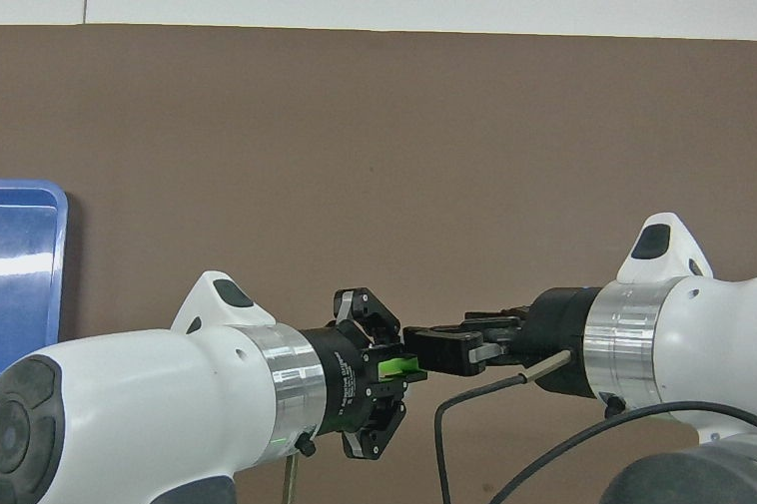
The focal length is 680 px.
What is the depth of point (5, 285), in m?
0.871
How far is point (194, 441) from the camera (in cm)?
34.6
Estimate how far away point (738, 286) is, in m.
0.375
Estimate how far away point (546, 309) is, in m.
0.463
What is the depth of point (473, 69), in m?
0.932
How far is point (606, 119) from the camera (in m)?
0.925
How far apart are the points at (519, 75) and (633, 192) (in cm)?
22.0
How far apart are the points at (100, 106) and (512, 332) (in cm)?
68.8
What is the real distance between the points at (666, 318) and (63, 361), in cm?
31.8
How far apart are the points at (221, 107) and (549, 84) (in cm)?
44.6
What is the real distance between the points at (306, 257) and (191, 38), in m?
0.342
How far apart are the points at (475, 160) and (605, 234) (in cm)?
19.6
